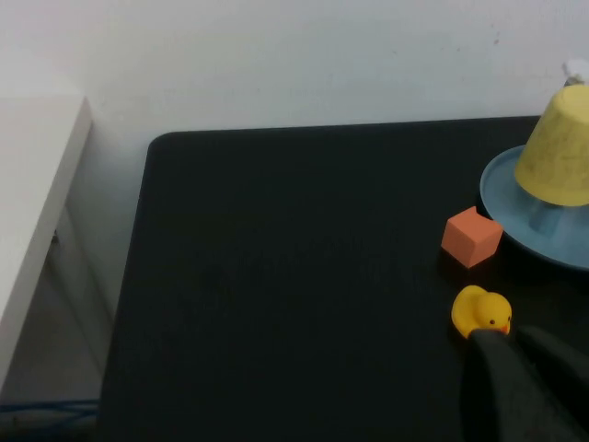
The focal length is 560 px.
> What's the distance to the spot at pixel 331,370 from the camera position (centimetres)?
47
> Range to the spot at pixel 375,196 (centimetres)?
64
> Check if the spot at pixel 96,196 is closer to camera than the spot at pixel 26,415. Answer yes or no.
yes
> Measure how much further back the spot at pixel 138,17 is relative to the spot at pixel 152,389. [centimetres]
17
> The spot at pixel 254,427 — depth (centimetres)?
43
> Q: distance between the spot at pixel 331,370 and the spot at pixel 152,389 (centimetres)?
15
